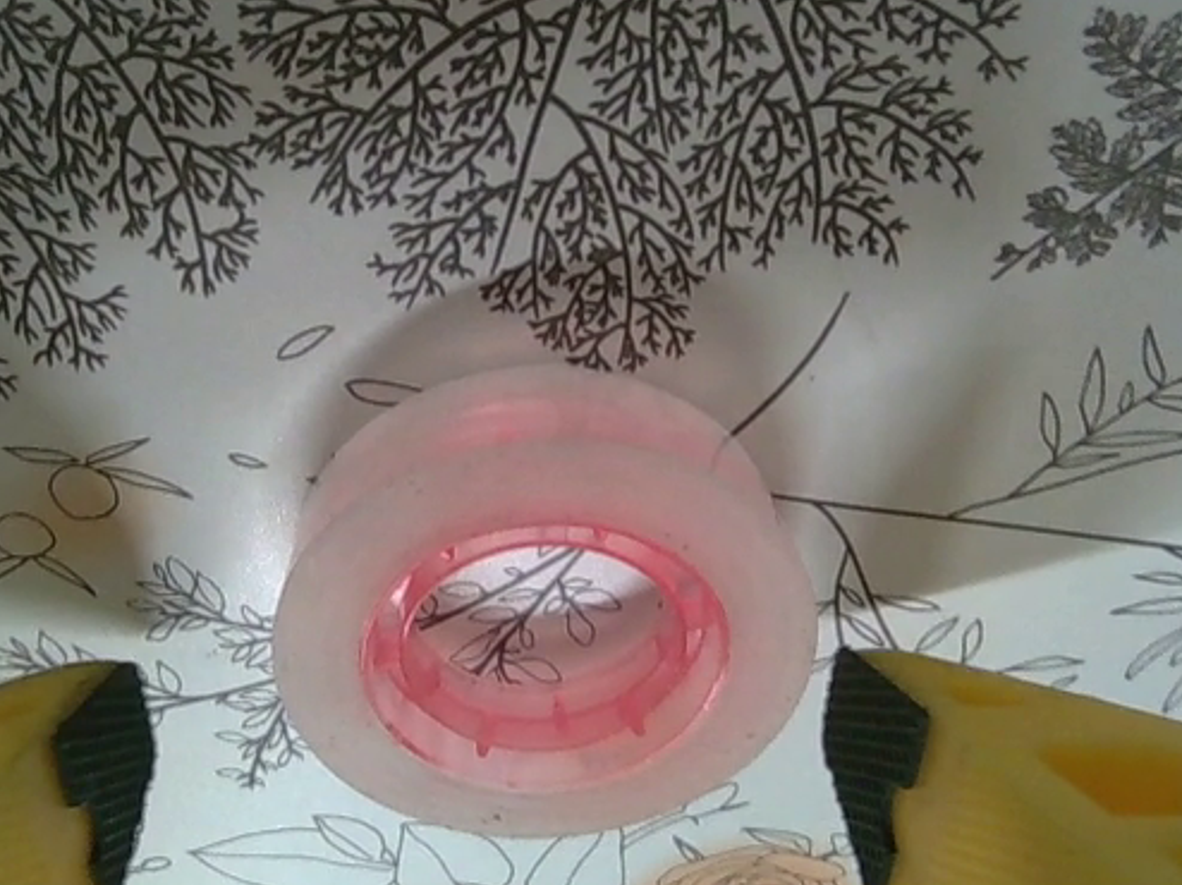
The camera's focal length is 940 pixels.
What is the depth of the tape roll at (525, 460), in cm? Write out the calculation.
Physical span ~ 4.8 cm
Edge pixels: (281, 600), (812, 600)
Span in the image = 812 - 281 = 531 px
Distance from the camera = focal length * physical span / span in the image = 940 * 4.8 / 531 = 8.5 cm
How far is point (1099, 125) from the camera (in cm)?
7.6
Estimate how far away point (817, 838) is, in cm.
11.8
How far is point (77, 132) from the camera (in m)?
0.08
